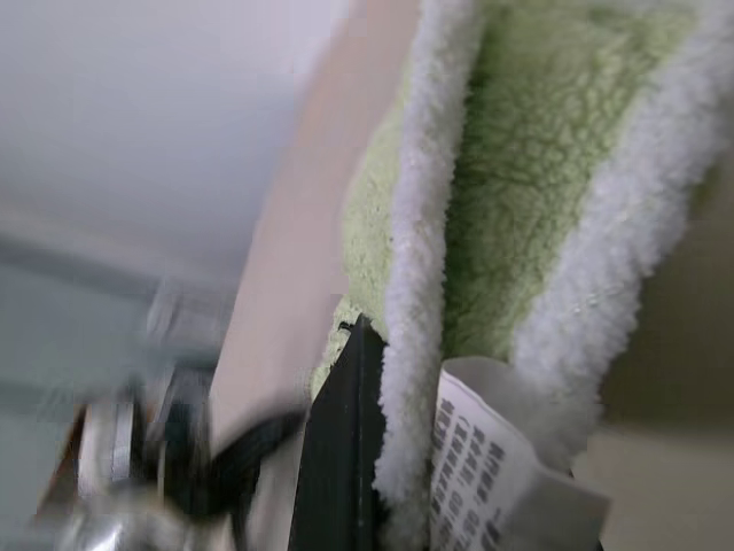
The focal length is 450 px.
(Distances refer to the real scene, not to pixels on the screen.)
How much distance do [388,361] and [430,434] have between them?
0.012m

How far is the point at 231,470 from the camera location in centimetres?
27.3

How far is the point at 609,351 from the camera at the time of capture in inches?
2.59

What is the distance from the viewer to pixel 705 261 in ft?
0.387

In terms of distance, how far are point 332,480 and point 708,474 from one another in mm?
100

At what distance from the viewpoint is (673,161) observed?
0.224 feet

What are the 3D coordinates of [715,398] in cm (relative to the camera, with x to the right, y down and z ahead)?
(8.6, 3.0, 10.9)

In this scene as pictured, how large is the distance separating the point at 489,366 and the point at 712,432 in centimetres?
8.3

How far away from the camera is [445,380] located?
2.41 inches

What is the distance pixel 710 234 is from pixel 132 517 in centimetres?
31.3

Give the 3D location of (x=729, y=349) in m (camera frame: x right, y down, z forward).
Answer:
(0.089, 0.018, 0.108)

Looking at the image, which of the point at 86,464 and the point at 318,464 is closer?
the point at 318,464

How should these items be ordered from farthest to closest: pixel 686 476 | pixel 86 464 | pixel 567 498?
1. pixel 86 464
2. pixel 686 476
3. pixel 567 498

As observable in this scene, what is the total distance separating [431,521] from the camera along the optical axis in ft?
0.194

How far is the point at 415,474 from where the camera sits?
0.200ft

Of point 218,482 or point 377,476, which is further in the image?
point 218,482

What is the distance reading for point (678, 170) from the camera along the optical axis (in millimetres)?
68

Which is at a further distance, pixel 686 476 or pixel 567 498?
pixel 686 476

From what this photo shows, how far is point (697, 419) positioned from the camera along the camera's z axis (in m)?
0.111

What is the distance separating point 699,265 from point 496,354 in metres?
0.086

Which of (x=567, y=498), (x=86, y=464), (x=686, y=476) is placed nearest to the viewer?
(x=567, y=498)

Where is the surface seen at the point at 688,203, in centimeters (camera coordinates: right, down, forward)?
(4.9, -1.1, 6.7)

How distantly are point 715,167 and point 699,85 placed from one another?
0.014 meters
